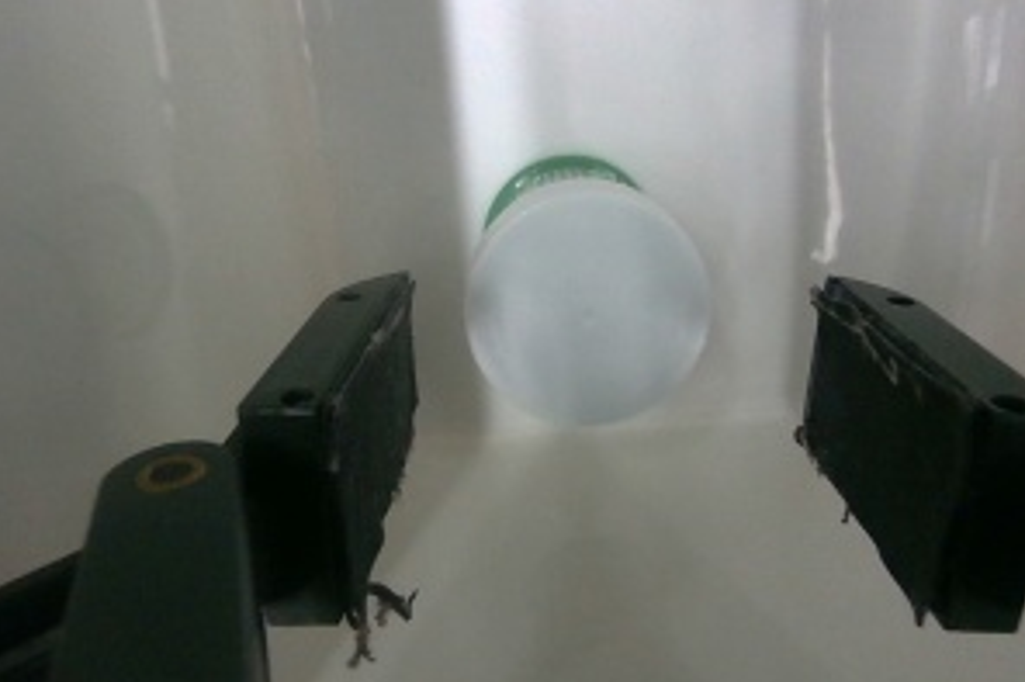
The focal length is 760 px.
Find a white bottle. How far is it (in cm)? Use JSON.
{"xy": [586, 275], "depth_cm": 11.9}
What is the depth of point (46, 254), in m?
0.177
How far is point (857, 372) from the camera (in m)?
0.097
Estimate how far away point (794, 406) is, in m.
0.193
